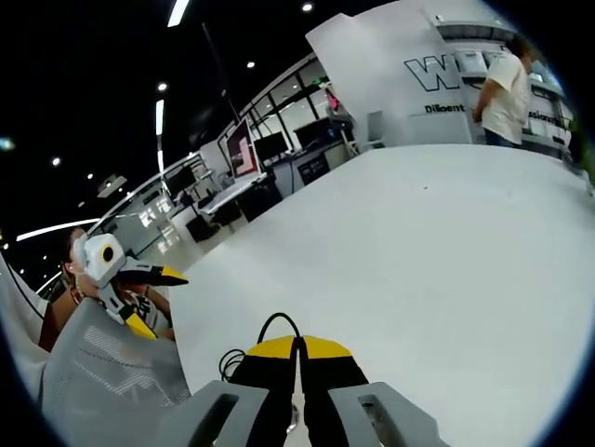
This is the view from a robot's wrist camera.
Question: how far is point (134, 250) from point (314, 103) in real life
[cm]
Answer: Approximately 544.5 centimetres

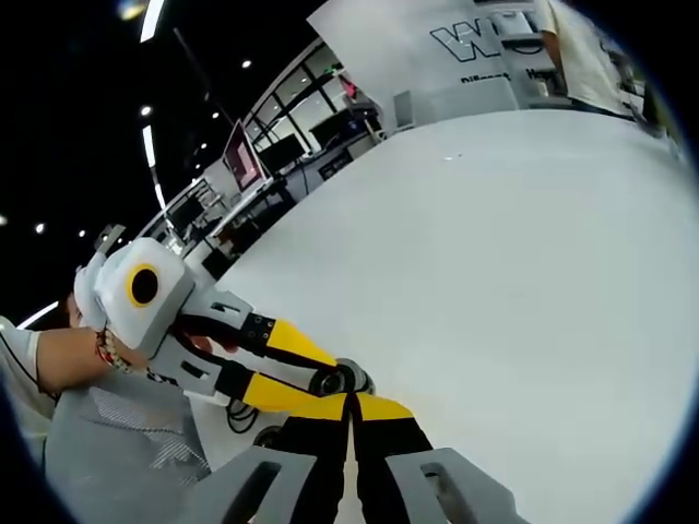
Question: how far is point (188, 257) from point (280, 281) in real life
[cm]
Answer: Approximately 361.8 centimetres

